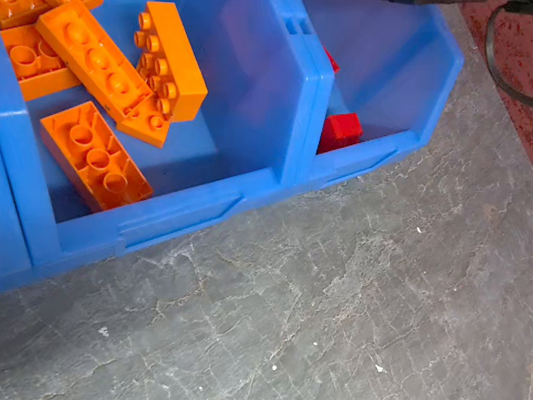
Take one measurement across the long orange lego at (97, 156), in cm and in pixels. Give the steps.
True size ≈ 3.6 cm
Edge pixels: (68, 177), (118, 142)
Apparent size = √((118 - 68)² + (177 - 142)²) = 61 px
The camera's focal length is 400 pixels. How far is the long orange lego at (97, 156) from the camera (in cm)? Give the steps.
Distance from the camera = focal length × true size / apparent size = 400 × 3.6 / 61 = 23.6 cm
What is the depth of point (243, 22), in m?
0.24
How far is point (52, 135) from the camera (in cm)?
22.0
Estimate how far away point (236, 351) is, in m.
0.27
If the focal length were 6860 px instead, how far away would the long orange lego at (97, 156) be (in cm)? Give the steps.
Distance from the camera = focal length × true size / apparent size = 6860 × 3.6 / 61 = 404.9 cm
